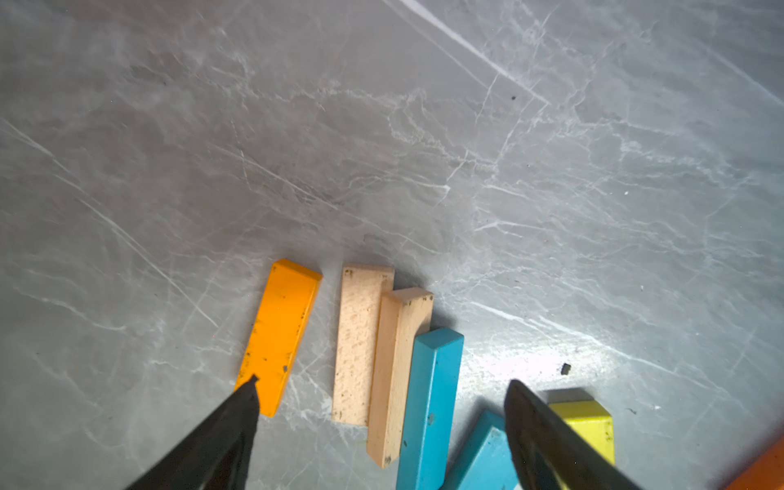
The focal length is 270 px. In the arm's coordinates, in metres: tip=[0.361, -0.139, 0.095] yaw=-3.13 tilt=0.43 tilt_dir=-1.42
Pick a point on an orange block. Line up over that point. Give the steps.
Orange block: pixel (280, 335)
Where the gripper would land: (390, 337)
Error right in the image: about -0.065 m
Error up in the image: about -0.003 m
Image right, in the arm's axes = (cos(yaw), sin(yaw)) = (cos(-3.13), sin(-3.13)) = (-1.000, -0.012)
Image up, in the arm's axes = (-sin(yaw), cos(yaw)) = (0.012, -1.000)
Move = error right * image right + error up * image up = -0.065 * (-1.000, -0.012) + (-0.003) * (0.012, -1.000) = (0.065, 0.004) m
New position = tip + move = (0.361, -0.139) + (0.065, 0.004) = (0.426, -0.135) m
Length of the move = sqrt(0.065^2 + 0.004^2) = 0.065 m
Lined up already (within 0.02 m)? 0.065 >= 0.02, so no
